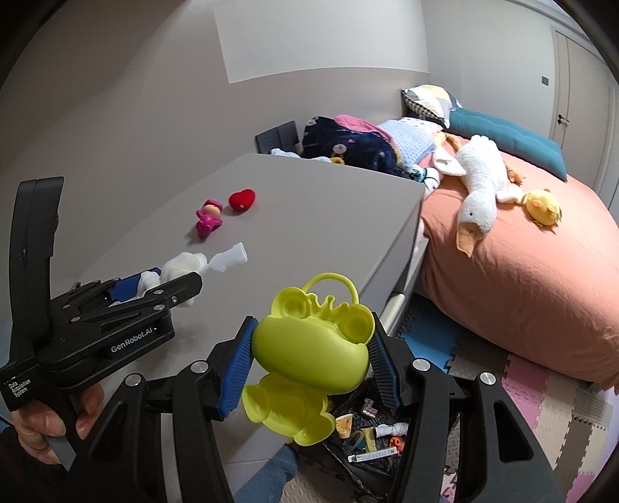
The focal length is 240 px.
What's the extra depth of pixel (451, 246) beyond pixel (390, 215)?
I'd say 14.4 inches.

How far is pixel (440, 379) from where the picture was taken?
Looks like 2.5 inches.

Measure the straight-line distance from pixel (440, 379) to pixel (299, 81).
Roughly 34.8 inches.

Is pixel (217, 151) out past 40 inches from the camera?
no

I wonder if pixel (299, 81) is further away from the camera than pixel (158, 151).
yes

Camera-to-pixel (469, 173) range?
About 30.8 inches.

